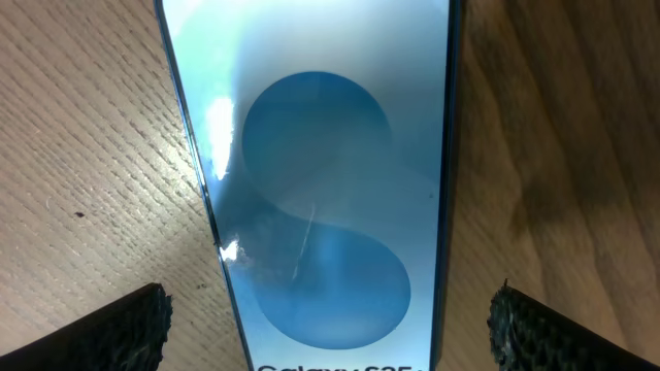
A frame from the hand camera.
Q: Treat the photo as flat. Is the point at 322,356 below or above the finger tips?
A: below
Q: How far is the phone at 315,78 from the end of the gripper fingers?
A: ~0.063 m
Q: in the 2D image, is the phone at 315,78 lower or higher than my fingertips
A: higher
